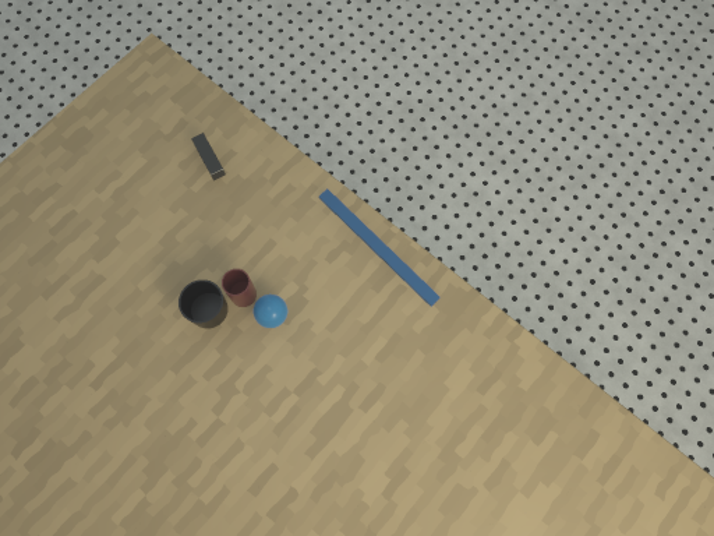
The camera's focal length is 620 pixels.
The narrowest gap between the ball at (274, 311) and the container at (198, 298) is 0.04 m.
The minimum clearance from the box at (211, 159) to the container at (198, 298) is 0.16 m.
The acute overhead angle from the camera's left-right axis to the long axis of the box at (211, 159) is 61°.
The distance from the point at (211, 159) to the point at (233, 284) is 0.18 m.
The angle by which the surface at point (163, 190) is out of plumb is 90°.
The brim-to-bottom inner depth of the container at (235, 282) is 0.05 m.
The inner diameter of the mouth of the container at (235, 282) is 0.03 m.
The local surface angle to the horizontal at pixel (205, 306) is 0°.
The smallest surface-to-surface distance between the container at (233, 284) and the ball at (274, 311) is 0.01 m.
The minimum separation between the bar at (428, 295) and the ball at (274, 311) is 0.13 m.
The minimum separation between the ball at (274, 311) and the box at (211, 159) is 0.19 m.
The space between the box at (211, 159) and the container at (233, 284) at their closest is 0.15 m.
